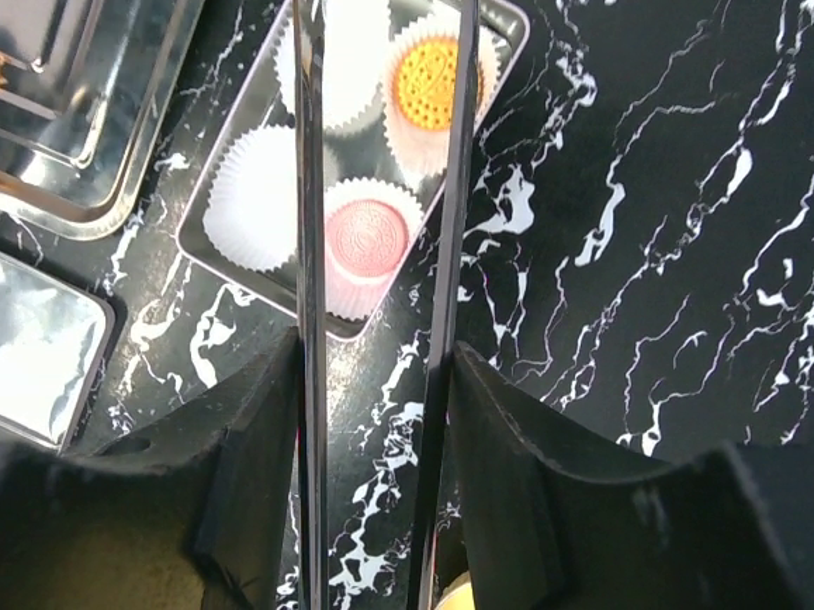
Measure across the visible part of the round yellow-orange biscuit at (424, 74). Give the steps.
True size ≈ 4.7 cm
Endpoints: (420, 126), (428, 38)
Size in the image = sqrt((428 - 420)^2 + (126 - 38)^2) = 88 px
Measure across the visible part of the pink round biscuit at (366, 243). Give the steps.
True size ≈ 4.7 cm
Endpoints: (366, 200), (366, 278)
Size in the image = 278 - 200 = 78 px
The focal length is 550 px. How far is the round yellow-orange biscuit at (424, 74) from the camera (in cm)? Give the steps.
Distance from the camera = focal length * true size / size in the image = 550 * 4.7 / 88 = 29.4 cm
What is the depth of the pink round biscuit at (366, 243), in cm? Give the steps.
Distance from the camera = focal length * true size / size in the image = 550 * 4.7 / 78 = 33.1 cm
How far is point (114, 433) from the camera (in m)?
0.366
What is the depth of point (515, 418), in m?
0.089
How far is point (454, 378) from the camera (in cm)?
13.2
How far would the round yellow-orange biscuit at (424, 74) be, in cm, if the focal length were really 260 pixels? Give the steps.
Distance from the camera = focal length * true size / size in the image = 260 * 4.7 / 88 = 13.9 cm
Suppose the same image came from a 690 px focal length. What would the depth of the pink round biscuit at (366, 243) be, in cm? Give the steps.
Distance from the camera = focal length * true size / size in the image = 690 * 4.7 / 78 = 41.6 cm
